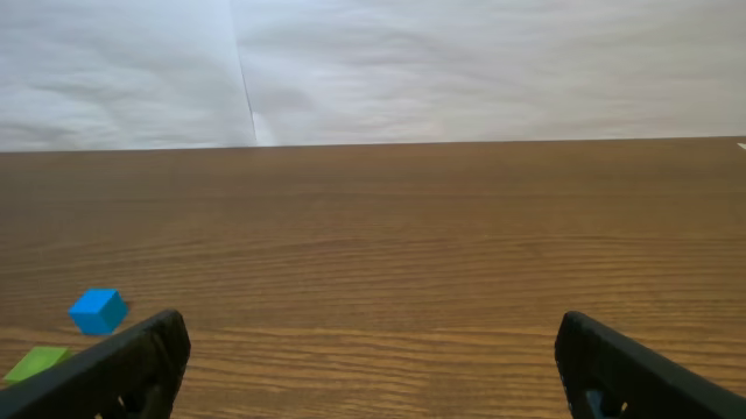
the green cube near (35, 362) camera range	10 inches
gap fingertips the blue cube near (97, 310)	12 inches
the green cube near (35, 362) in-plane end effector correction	left 9 inches, down 6 inches
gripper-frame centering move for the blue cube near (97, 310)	left 9 inches, down 6 inches
